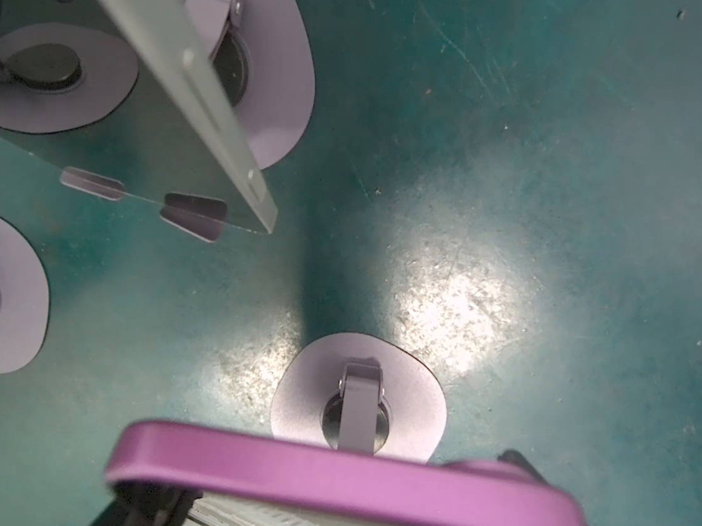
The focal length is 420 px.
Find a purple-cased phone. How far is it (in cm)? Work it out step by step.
Location: (475, 498)
Edges: (117, 445), (585, 522)
Apparent size = √((585 − 117)² + (522 − 445)²) = 474 px
Actual size ≈ 6.2 cm
Distance = focal length × actual size / apparent size = 420 × 6.2 / 474 = 5.5 cm
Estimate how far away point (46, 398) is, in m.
0.216
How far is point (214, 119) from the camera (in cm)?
5.7
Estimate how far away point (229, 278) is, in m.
0.193
